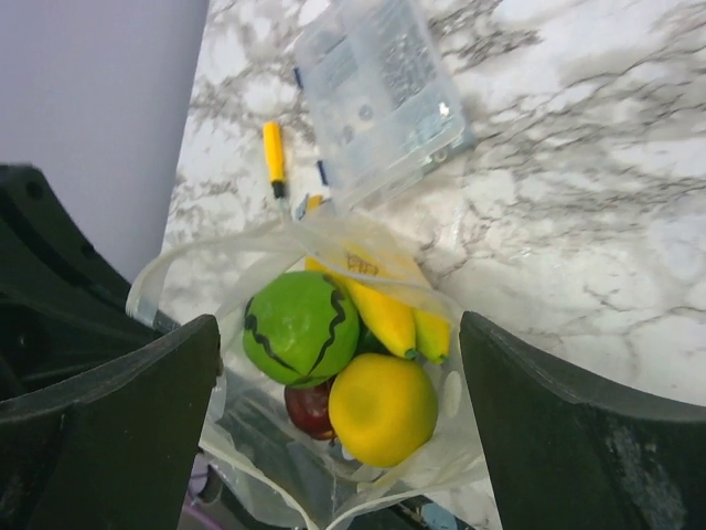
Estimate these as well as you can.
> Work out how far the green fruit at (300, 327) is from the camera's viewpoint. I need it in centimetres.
27.1 centimetres
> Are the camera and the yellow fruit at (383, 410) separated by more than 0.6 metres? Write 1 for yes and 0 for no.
0
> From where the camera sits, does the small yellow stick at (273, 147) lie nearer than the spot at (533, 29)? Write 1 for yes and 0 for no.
0
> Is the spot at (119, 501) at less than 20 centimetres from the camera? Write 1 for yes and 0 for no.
1
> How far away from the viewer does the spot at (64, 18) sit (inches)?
23.3 inches
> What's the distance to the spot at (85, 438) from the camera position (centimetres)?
7.5 centimetres
